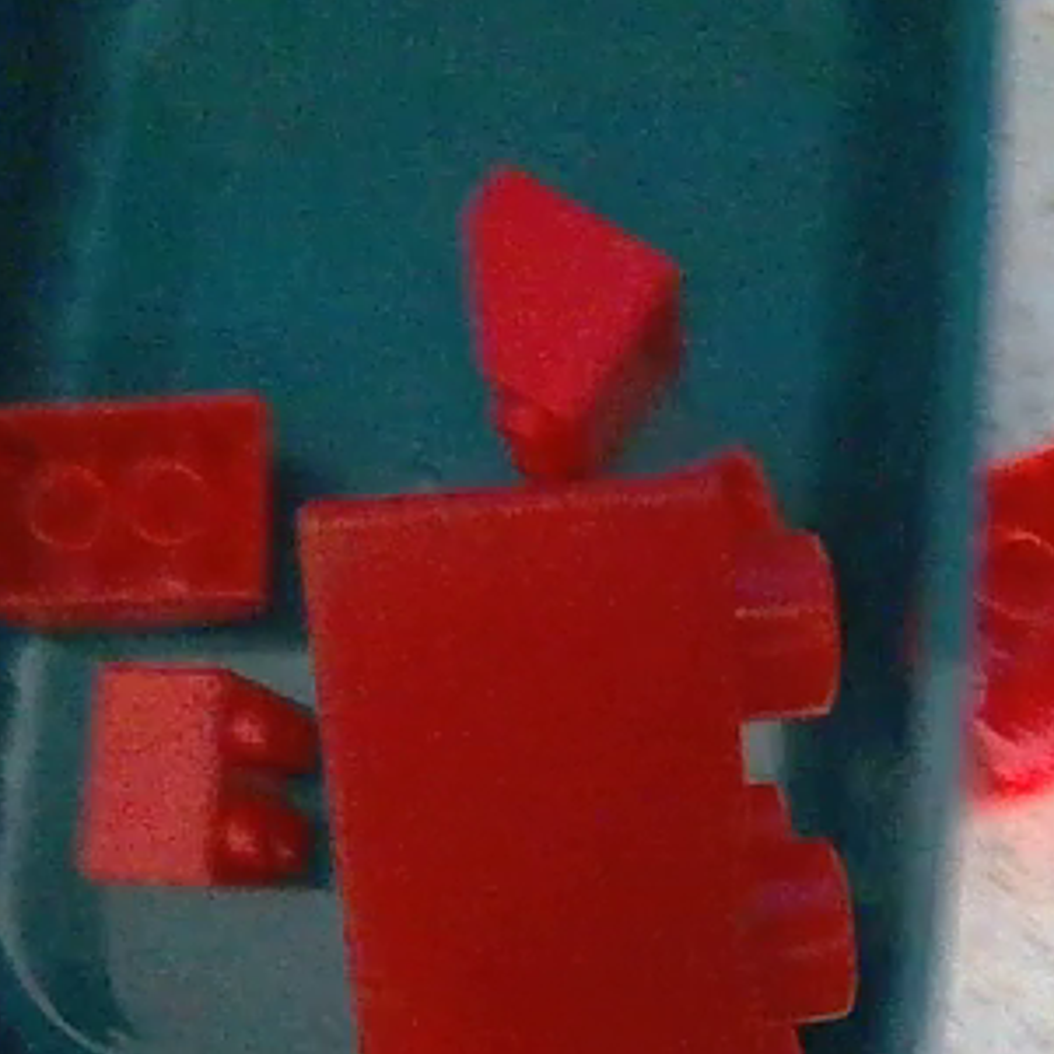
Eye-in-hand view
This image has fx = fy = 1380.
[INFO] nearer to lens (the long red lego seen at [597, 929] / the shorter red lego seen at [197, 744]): The long red lego.
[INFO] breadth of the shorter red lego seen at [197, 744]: 2.7 cm.
